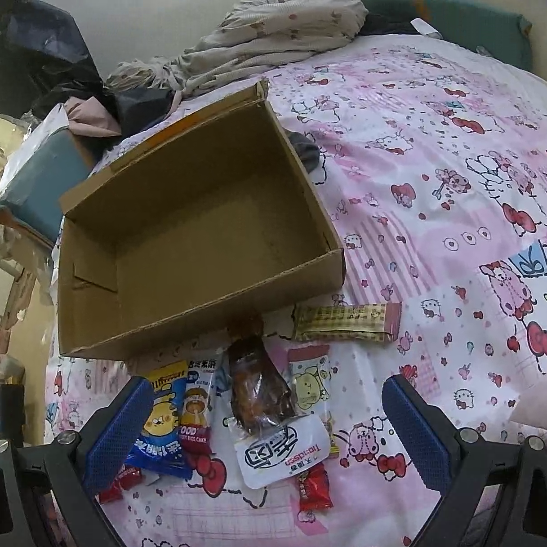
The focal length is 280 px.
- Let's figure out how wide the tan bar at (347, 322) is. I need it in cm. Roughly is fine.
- 3 centimeters or so.
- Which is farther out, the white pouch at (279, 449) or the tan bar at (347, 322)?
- The tan bar is more distant.
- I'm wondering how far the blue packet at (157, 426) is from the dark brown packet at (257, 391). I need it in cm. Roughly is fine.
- 10 centimeters
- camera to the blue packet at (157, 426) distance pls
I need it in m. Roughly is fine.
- It's 0.21 meters away.
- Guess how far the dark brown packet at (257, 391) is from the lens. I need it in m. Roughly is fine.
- Roughly 0.21 meters from the viewpoint.
